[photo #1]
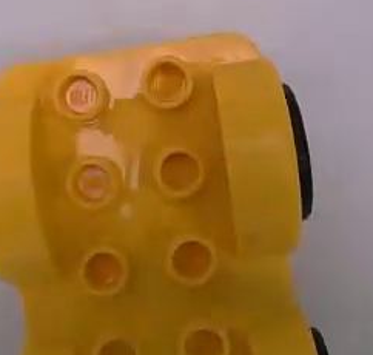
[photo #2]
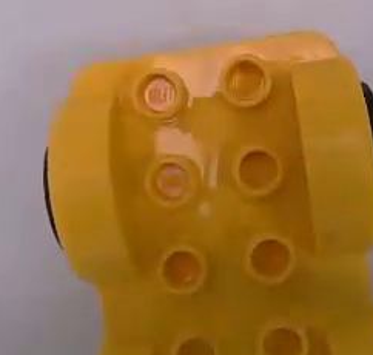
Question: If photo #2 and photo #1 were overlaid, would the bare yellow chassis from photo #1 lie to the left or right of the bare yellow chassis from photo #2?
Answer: left

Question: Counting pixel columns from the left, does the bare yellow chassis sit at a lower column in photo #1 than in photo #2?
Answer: yes

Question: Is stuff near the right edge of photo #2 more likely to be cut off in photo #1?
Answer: no

